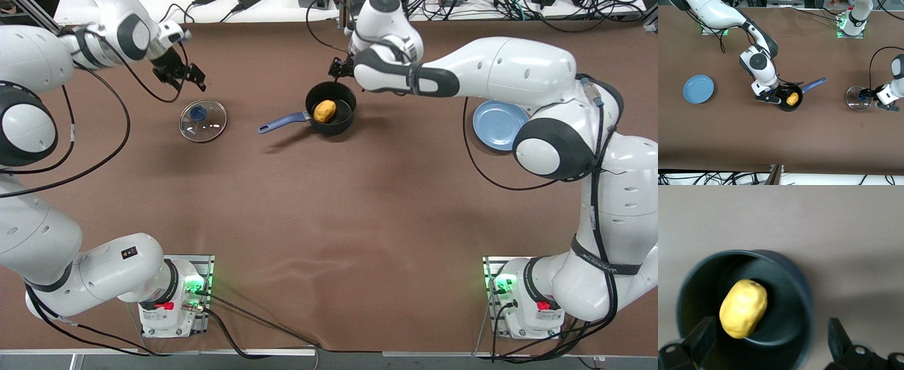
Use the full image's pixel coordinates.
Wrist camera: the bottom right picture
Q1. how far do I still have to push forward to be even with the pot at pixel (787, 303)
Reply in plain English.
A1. The approach-axis offset between the TCP and the pot at pixel (787, 303) is 12.3 cm.

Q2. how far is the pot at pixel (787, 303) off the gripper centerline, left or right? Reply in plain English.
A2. The horizontal offset in the image from the tool tip to the pot at pixel (787, 303) is 1.4 cm right.

